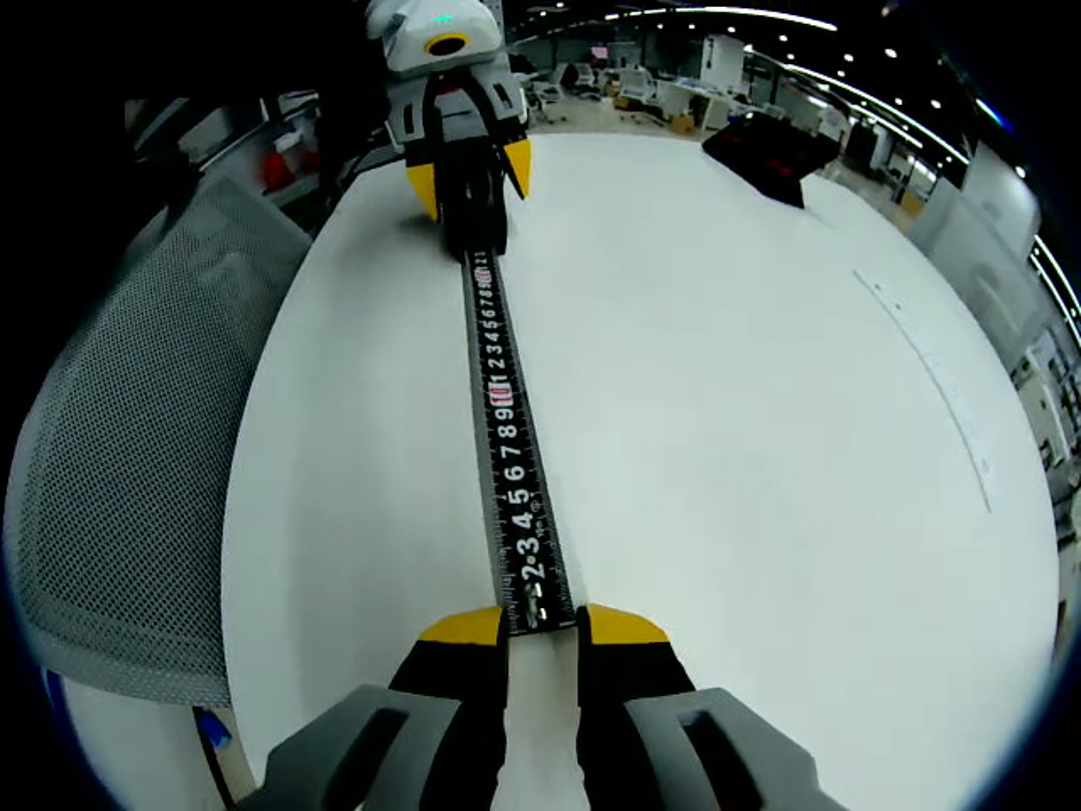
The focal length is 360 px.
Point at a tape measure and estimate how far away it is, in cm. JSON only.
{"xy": [531, 575], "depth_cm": 11.9}
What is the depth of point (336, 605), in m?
0.121
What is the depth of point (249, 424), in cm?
16.6
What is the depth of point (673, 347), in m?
0.183
